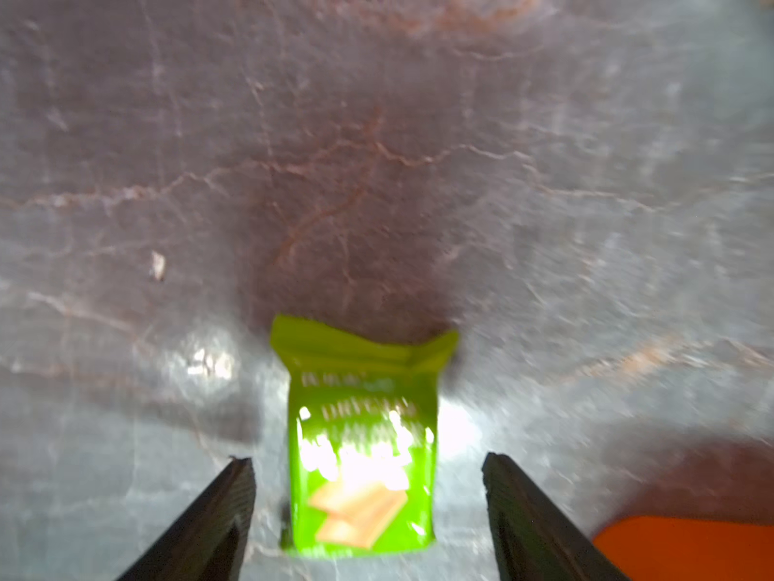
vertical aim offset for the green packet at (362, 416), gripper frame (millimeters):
19 up
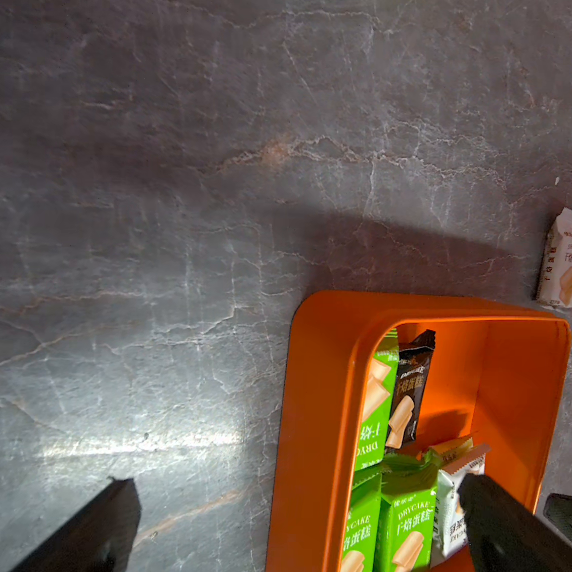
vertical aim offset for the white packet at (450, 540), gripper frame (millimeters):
168 down
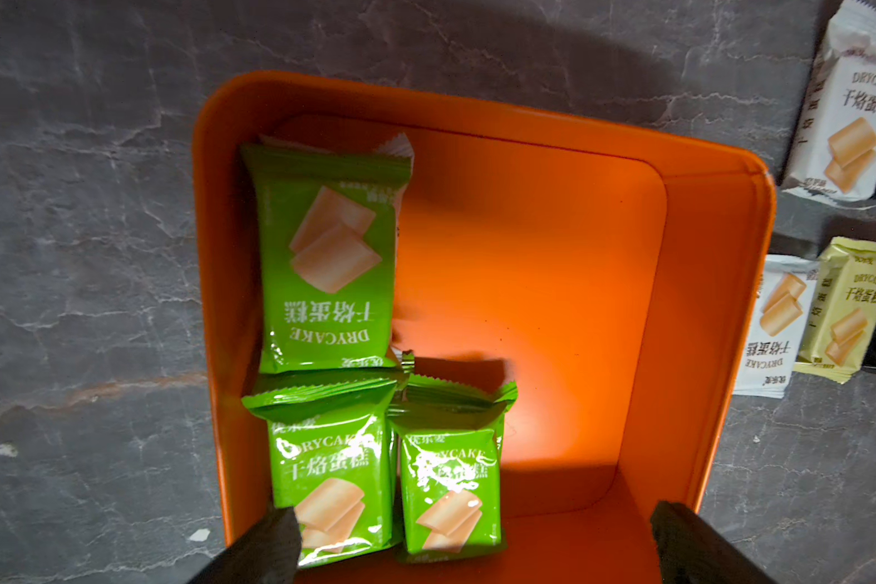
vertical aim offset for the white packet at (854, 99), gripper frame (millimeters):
92 up
